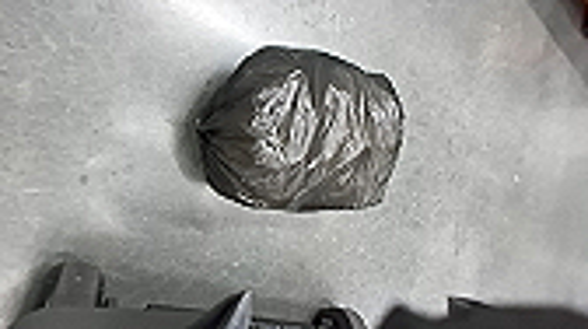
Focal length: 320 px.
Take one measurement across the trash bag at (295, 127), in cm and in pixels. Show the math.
Real size ≈ 32.7 cm
Endpoints: (197, 127), (400, 127)
Apparent size = 400 - 197 = 203 px
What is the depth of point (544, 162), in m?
1.397
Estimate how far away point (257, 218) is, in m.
0.687
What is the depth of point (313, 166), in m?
0.483
